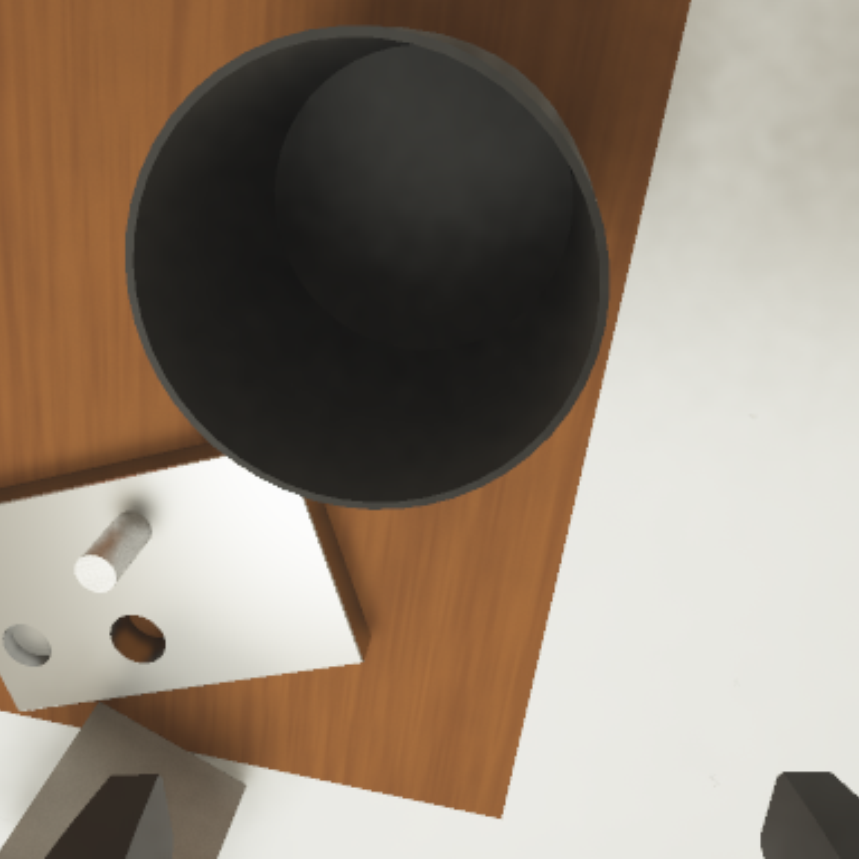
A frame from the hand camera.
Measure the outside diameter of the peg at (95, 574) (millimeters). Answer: Roughly 12 mm
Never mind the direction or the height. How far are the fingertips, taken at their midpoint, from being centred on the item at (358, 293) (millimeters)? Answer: Roughly 64 mm
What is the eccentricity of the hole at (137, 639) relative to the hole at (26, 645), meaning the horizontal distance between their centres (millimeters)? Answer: Roughly 40 mm
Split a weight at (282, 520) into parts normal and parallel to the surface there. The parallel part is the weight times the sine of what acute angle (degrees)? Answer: Roughly 0 degrees
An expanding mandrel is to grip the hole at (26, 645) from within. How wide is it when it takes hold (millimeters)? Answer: Roughly 17 mm
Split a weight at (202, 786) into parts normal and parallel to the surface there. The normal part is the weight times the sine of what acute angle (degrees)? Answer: Roughly 0 degrees
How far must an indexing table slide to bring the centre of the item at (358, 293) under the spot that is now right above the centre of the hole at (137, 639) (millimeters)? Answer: Roughly 163 mm
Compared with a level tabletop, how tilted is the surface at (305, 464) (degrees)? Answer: Roughly 90 degrees
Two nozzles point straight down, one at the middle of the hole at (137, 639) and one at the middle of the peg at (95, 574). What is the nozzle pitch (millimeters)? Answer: Roughly 41 mm
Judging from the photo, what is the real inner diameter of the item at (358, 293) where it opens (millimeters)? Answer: Roughly 82 mm
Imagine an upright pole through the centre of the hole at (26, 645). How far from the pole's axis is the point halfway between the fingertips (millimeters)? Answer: Roughly 176 mm
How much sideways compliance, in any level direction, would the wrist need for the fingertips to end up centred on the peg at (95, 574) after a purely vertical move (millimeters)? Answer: Roughly 117 mm
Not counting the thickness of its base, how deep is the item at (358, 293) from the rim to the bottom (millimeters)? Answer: Roughly 82 mm
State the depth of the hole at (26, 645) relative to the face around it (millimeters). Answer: Roughly 6 mm
